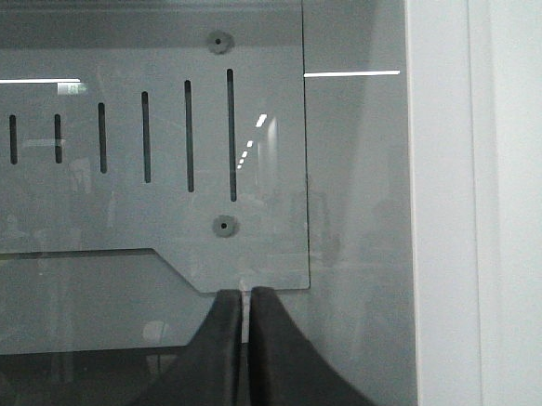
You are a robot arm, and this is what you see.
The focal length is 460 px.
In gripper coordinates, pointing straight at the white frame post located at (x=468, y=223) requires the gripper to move down.
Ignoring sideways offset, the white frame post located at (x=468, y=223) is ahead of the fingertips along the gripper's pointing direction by 19.6 cm.
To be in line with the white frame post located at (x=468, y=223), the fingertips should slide 15.9 cm right.
